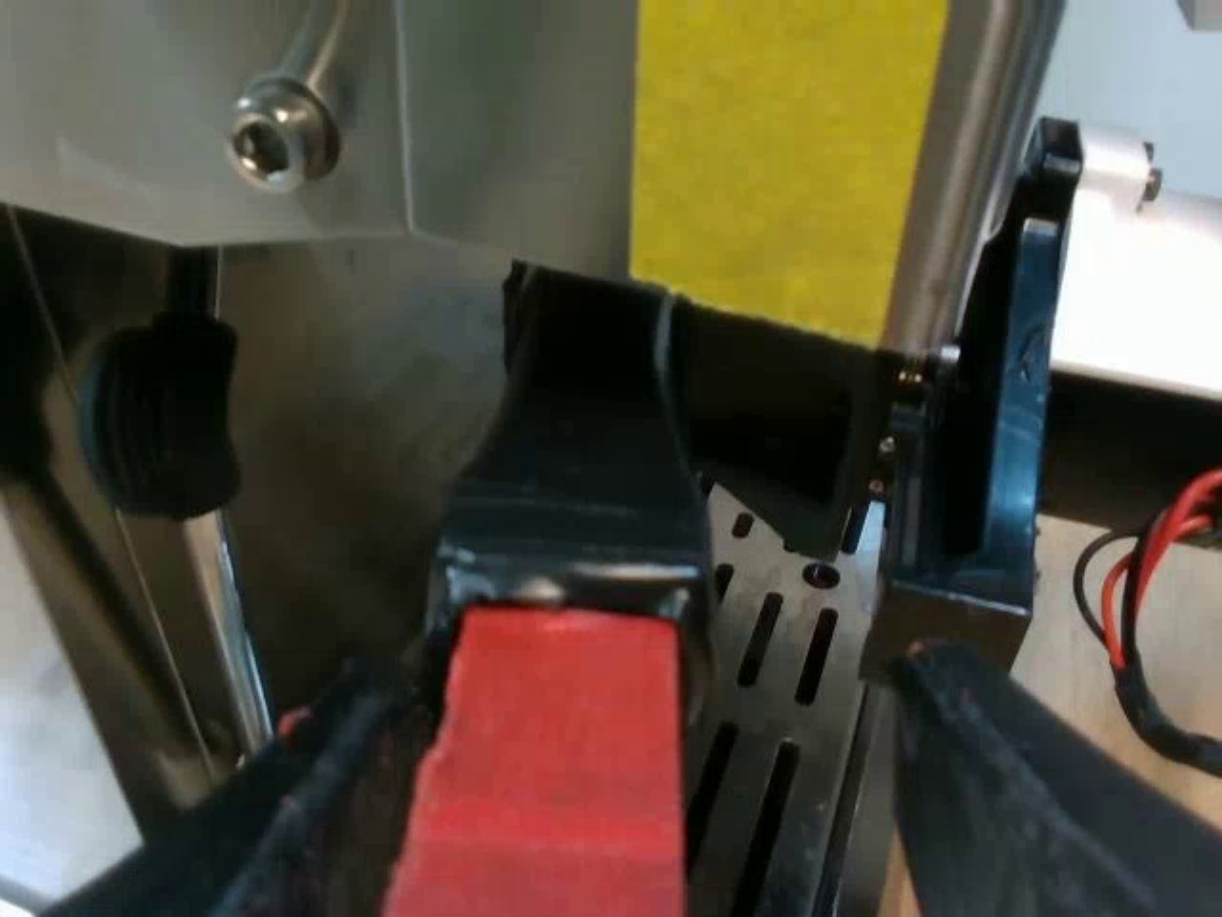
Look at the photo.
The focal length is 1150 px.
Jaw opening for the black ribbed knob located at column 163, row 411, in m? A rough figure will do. 0.02
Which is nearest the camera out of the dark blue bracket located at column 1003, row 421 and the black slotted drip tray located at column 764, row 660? dark blue bracket
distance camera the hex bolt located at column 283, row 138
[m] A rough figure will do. 0.11
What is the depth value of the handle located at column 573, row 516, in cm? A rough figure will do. 11
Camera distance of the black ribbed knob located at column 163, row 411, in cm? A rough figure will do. 16
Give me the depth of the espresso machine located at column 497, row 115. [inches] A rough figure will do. 4
